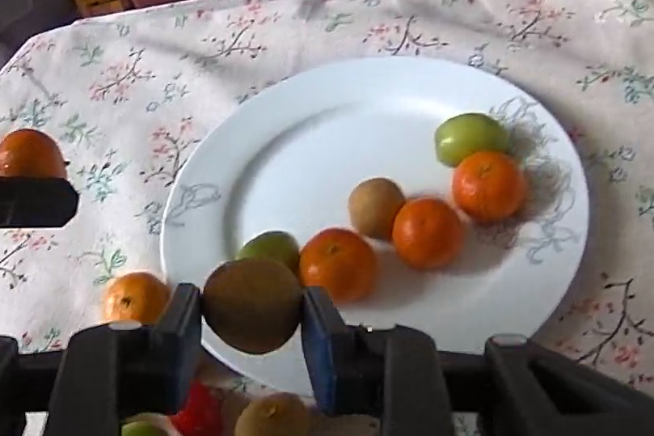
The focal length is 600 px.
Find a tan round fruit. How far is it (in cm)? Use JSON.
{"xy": [271, 433], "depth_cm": 20.3}
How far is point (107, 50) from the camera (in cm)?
47.1
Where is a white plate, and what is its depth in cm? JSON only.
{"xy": [284, 162], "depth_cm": 32.2}
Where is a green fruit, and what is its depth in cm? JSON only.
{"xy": [468, 133], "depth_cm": 27.0}
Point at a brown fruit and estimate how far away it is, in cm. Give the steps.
Position in the image: (248, 298)
Opposite edges: (251, 259), (251, 353)
Size in pixels = 353 − 259 = 94 px
True size ≈ 2.3 cm
Distance from the camera = focal length × true size ÷ size in pixels = 600 × 2.3 ÷ 94 = 14.7 cm
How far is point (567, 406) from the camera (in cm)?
7.1
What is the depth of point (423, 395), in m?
0.074
